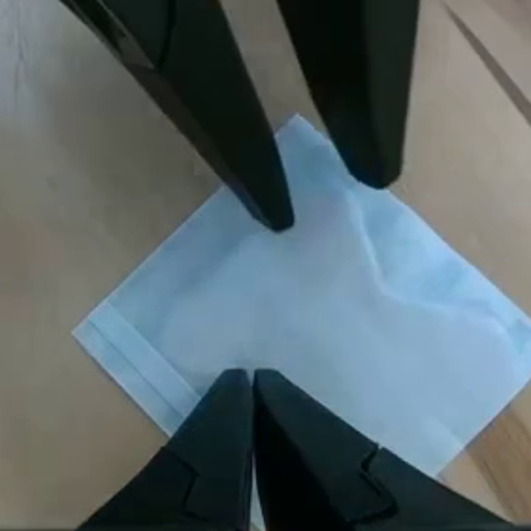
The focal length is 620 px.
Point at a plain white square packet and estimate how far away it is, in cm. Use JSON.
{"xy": [332, 322], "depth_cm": 10.5}
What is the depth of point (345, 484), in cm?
6.6
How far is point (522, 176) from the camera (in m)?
0.106
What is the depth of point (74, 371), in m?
0.107
